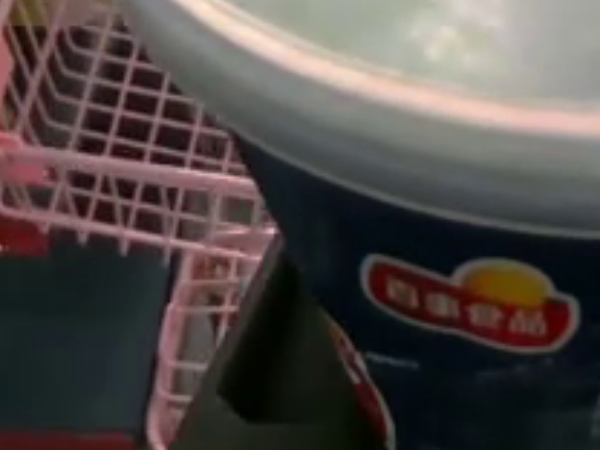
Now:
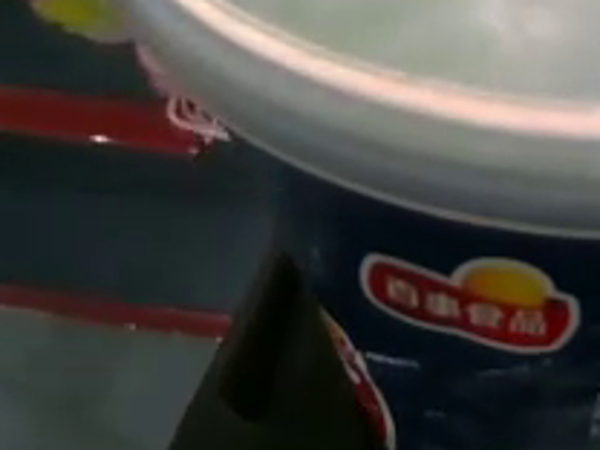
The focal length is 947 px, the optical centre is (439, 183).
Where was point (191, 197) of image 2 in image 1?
[65, 309]
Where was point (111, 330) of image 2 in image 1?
out of view
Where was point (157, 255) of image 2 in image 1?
[28, 376]
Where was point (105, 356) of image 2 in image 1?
out of view
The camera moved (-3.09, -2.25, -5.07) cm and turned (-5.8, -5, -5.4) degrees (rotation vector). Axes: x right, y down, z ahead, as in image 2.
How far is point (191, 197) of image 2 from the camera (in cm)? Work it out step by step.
Same point in image 1: (65, 309)
Lens distortion: small
Without the rotation = (65, 309) rotated by (5.8, 5, 5.4) degrees = (154, 180)
Parallax in x = 154 - 191 = -37 px
Pixels from centre = 154 - 439 = -285 px
Depth = (focal length * move right - pixels from centre * move ahead) / parallax = (947 * (-3.09) - (-285) * (-5.07)) / (-37) = (-2926.23 - 1444.95) / (-37) = -4371.18 / (-37) = 118.1 cm
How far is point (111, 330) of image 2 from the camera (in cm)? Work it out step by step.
Same point in image 1: out of view, so can't triangulate
Estimated depth ≈ 118.6 cm
